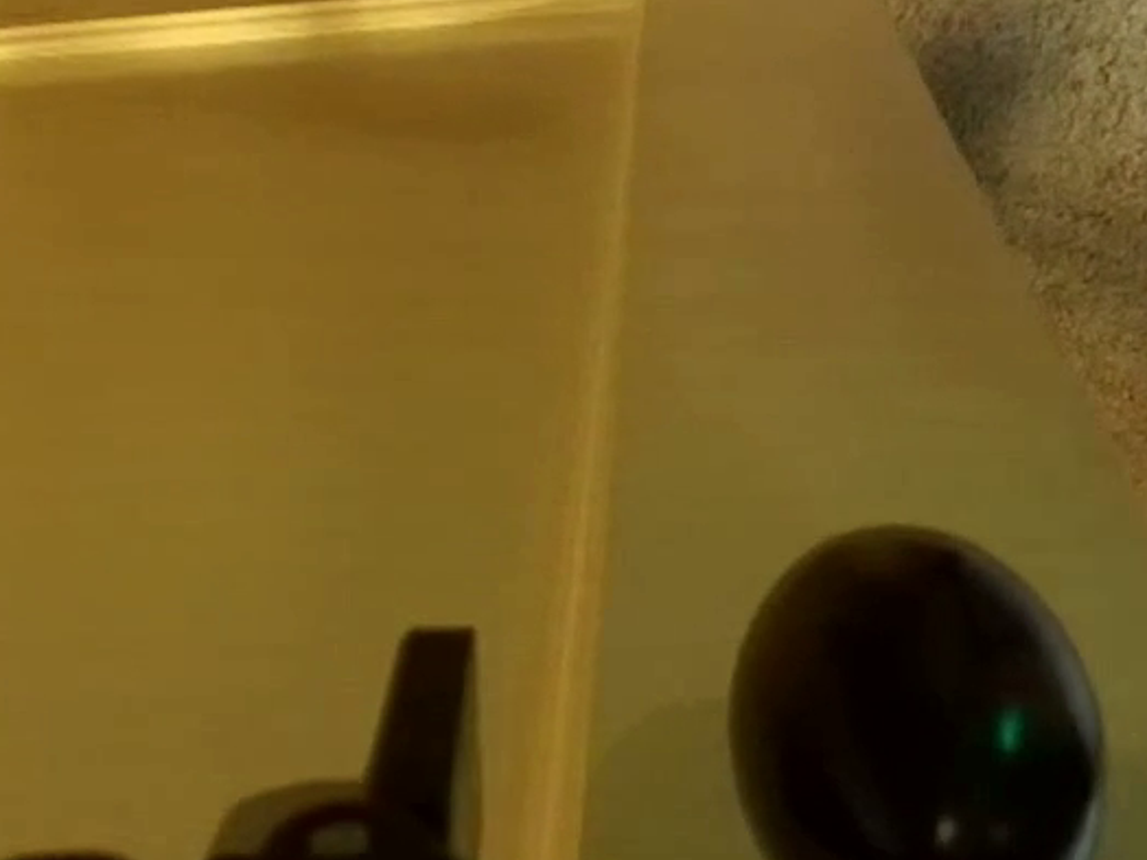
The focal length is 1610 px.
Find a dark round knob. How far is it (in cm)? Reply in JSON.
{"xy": [913, 729], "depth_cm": 14.8}
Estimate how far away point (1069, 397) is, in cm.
32.1
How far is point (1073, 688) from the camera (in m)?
0.153
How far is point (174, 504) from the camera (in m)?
0.368
